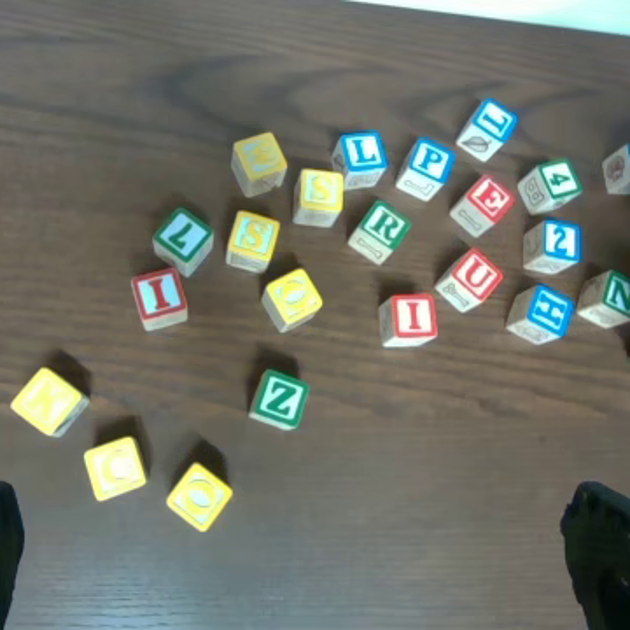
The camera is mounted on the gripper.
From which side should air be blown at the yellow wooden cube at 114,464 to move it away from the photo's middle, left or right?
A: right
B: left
A
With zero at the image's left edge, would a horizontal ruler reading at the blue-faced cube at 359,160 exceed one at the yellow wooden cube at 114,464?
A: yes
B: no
A
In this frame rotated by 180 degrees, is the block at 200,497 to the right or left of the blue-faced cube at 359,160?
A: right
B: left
A
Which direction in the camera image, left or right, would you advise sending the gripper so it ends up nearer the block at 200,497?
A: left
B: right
A
